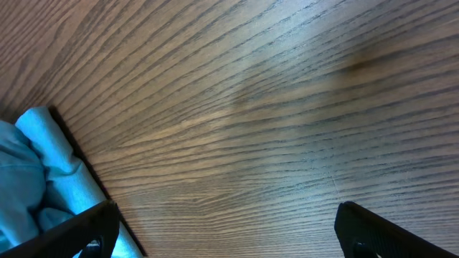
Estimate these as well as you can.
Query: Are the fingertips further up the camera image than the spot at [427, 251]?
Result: Yes.
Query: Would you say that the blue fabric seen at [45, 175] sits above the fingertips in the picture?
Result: Yes.
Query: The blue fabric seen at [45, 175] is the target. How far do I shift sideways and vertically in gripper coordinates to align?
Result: Shift 7.7 inches to the left and 3.0 inches down.
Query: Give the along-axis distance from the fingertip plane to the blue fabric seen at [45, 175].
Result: 5.1 inches ahead.
